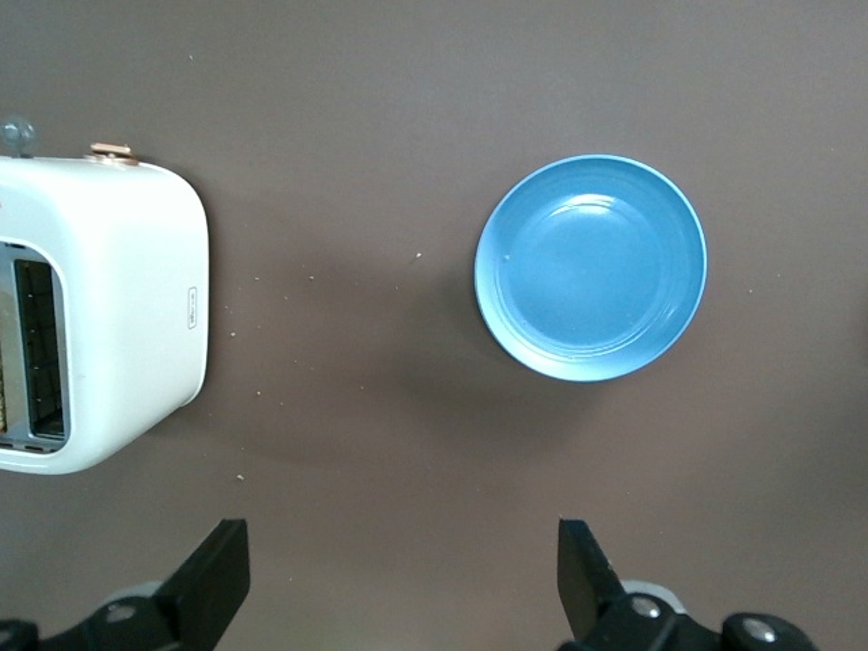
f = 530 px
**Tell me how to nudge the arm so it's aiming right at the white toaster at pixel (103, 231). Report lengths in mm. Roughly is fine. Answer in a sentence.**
It needs 213mm to the left and 112mm up.

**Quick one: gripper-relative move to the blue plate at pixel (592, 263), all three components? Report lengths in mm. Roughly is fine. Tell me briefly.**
Should be 147mm to the right, 95mm up and 317mm forward.

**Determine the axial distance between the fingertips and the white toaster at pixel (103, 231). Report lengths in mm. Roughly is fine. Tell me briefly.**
193mm ahead.

